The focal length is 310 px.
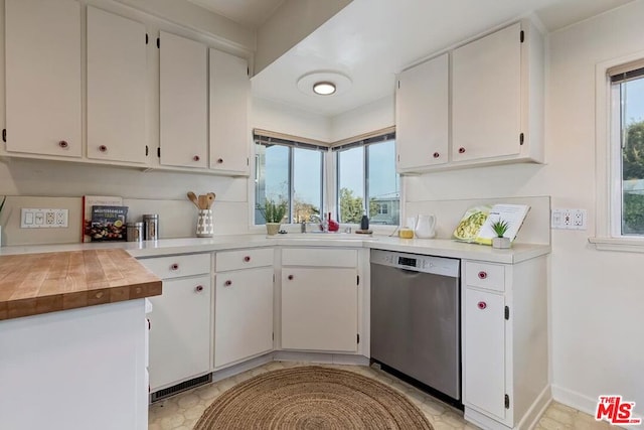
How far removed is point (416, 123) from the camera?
2297 mm

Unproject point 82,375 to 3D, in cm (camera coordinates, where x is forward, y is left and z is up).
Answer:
(78, 61, -41)

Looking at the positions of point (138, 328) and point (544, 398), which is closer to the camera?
point (138, 328)

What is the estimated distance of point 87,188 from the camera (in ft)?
6.59

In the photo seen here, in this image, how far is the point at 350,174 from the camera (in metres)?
3.32

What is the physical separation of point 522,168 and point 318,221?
192 cm

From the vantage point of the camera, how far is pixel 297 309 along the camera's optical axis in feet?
7.50

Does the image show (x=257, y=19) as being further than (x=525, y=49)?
Yes

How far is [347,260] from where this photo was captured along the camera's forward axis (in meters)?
2.26

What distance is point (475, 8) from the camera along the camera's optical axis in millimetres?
1686

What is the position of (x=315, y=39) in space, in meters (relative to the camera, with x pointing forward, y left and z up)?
(1.94, 0.04, 1.11)

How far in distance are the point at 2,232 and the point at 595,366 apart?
349cm

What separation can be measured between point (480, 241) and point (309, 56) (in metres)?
1.70

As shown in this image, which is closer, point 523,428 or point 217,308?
point 523,428

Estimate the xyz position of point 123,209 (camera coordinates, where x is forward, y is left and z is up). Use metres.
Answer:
(2.08, 1.35, 0.03)

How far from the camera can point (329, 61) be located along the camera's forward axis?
2230mm

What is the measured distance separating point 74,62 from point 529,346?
3.01 metres

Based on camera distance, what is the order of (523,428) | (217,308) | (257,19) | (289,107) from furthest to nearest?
(289,107) → (257,19) → (217,308) → (523,428)

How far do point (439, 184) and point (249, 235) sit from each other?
1.65 m

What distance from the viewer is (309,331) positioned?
2.28 metres

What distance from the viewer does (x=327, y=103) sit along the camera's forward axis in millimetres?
3025

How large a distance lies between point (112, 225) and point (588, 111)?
9.92 ft

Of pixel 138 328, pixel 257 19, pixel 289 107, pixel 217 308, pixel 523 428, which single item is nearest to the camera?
pixel 138 328
